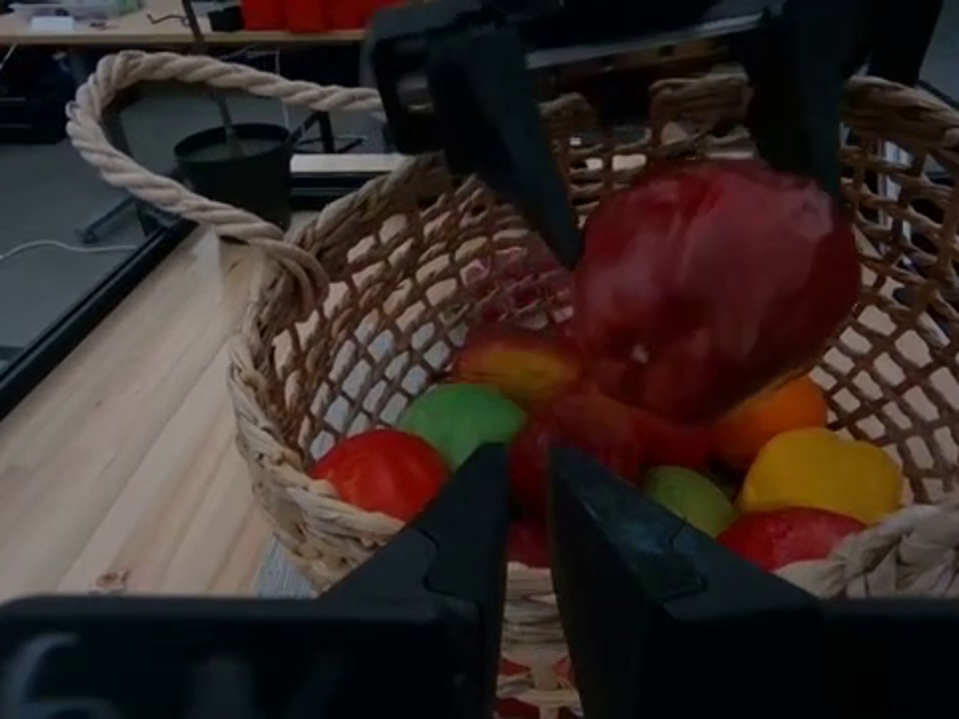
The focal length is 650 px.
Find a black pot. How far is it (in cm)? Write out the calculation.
Location: (242, 178)
Edge pixels: (184, 176), (290, 176)
Size in the image = 290 − 184 = 106 px
Real size ≈ 10.5 cm
Distance = focal length × real size ÷ size in the image = 650 × 10.5 ÷ 106 = 64.4 cm
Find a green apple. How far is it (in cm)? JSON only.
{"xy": [460, 416], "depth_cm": 32.9}
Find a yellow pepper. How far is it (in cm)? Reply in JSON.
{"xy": [820, 470], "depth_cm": 30.0}
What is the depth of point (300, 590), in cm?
35.0
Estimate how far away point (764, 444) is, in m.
0.324
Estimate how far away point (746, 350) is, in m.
0.169
